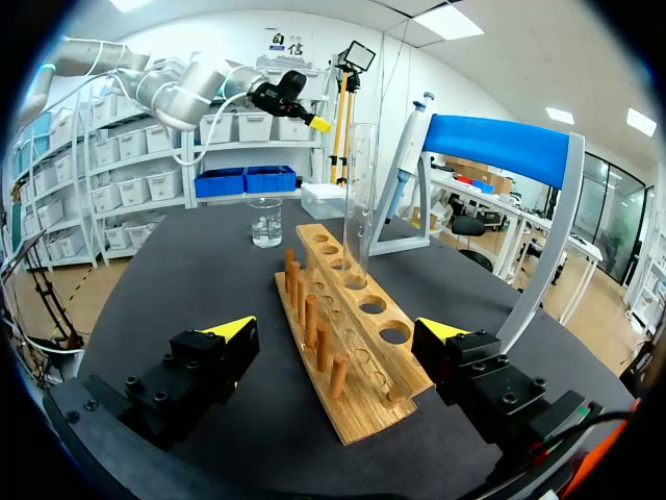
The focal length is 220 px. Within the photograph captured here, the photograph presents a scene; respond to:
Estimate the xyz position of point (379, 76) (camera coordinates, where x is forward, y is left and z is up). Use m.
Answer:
(2.083, -0.511, 2.041)

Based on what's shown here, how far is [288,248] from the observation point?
0.407 meters

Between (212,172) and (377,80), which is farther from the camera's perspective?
(377,80)

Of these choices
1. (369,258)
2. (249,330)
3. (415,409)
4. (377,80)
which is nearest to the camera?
(249,330)

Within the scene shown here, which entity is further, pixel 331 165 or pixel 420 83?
pixel 420 83

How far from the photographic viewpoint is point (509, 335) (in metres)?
0.161

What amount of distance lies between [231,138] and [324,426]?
1.837 m

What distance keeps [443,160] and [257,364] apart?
3613mm

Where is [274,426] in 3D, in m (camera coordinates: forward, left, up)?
(0.127, 0.052, -0.149)

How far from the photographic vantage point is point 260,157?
206.5 cm

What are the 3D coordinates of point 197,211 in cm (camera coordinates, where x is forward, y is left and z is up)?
(56.5, 42.6, 9.6)

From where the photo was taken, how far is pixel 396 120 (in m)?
2.443

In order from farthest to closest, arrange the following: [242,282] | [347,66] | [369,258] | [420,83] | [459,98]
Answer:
[459,98]
[420,83]
[347,66]
[369,258]
[242,282]

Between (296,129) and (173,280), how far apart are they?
1.599m

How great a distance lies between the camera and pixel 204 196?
1499 millimetres

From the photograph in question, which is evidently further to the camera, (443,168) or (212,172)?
(443,168)

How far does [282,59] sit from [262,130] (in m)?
1.056

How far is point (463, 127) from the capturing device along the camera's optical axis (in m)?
0.238

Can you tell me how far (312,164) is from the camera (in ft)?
7.032

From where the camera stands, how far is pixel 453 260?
1.330 ft

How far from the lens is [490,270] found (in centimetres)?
117.7

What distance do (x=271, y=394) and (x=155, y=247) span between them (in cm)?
41.3

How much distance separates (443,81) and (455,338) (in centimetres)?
378.6
